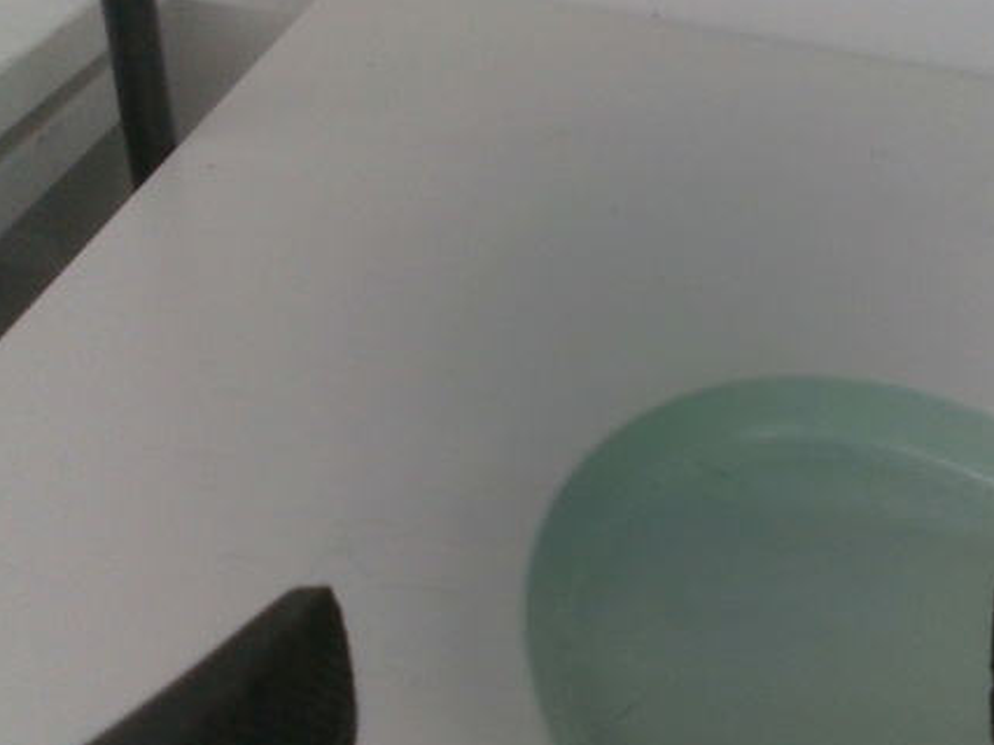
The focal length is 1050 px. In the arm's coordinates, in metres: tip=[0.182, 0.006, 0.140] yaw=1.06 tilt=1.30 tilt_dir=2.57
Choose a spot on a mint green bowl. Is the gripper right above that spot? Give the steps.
Mint green bowl: at (880, 589)
Where the gripper would land: below the image
Gap right in the image ≈ 0.079 m
Gap up in the image ≈ 0.113 m
Image right, in the arm's axes = (cos(yaw), sin(yaw)) = (cos(1.06), sin(1.06)) = (0.489, 0.872)
Image up, in the arm's axes = (-sin(yaw), cos(yaw)) = (-0.872, 0.489)
Move = gap right × image right + gap up × image up = 0.079 × (0.489, 0.872) + 0.113 × (-0.872, 0.489) = (-0.060, 0.124) m
Goal = tip + move = (0.182, 0.006) + (-0.060, 0.124) = (0.122, 0.130) m
Length of the move = √((-0.060)² + 0.124²) = 0.138 m
Lined up (within 0.02 m)? 0.138 ≥ 0.02, so no
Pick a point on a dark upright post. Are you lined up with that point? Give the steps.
Dark upright post: at (127, 52)
Where the gripper would land: below the image
Gap right in the image ≈ -0.168 m
Gap up in the image ≈ 0.286 m
Image right, in the arm's axes = (cos(yaw), sin(yaw)) = (cos(1.06), sin(1.06)) = (0.489, 0.872)
Image up, in the arm's axes = (-sin(yaw), cos(yaw)) = (-0.872, 0.489)
Move = gap right × image right + gap up × image up = -0.168 × (0.489, 0.872) + 0.286 × (-0.872, 0.489) = (-0.332, -0.007) m
Goal = tip + move = (0.182, 0.006) + (-0.332, -0.007) = (-0.150, -0.001) m
Length of the move = √((-0.332)² + (-0.007)²) = 0.332 m
Lined up (within 0.02 m)? 0.332 ≥ 0.02, so no
